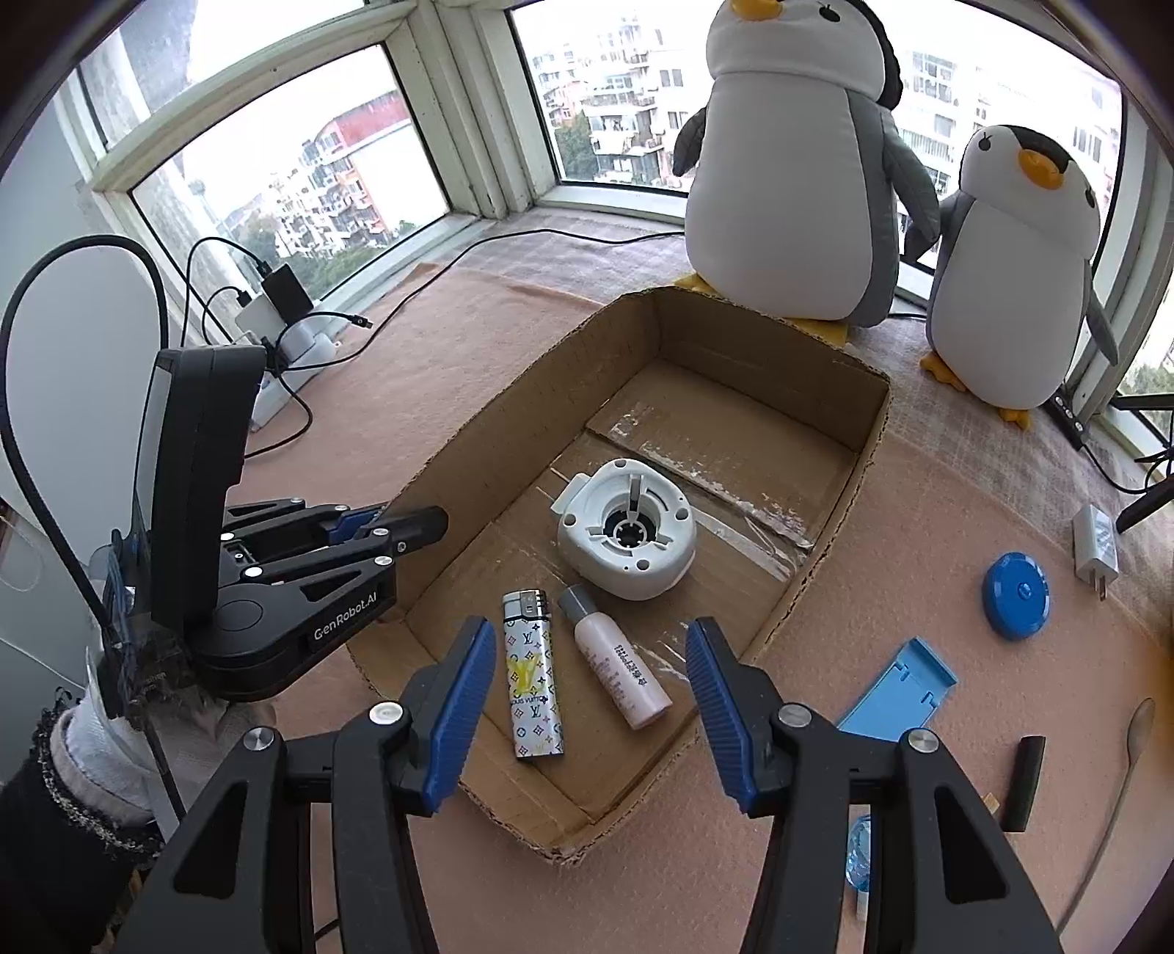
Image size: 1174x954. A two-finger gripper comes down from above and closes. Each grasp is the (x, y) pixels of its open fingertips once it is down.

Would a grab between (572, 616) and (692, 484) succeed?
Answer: Yes

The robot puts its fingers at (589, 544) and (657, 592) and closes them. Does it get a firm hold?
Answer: No

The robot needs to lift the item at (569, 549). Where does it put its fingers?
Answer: [[544, 569], [714, 529]]

